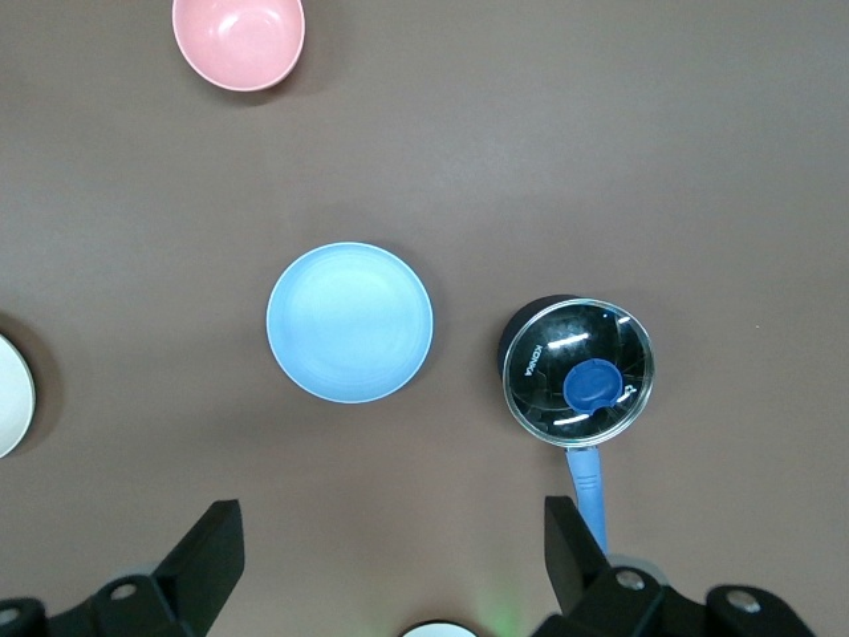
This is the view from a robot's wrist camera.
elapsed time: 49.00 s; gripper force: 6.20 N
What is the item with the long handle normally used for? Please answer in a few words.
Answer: Cooking food
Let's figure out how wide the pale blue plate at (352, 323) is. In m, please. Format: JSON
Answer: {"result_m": 0.200}
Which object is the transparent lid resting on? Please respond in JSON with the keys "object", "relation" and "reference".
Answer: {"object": "transparent lid", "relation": "on", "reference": "pan"}
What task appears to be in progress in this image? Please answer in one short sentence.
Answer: A gripper appears to be positioned above a surface to handle kitchenware, although the exact task is not clear.
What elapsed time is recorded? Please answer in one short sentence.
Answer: The recorded elapsed time is 49.00 s.
